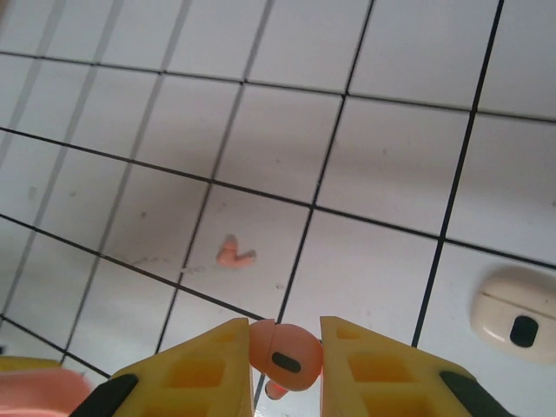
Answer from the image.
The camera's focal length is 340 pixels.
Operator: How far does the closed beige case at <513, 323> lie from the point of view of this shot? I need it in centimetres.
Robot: 20.6 centimetres
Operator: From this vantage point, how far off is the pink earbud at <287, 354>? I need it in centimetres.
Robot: 8.8 centimetres
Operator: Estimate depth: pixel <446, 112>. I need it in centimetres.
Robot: 26.3 centimetres
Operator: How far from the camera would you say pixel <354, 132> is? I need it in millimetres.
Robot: 284 millimetres
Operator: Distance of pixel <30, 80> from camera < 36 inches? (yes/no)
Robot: Yes
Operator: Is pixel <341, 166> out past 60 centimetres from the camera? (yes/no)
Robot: No
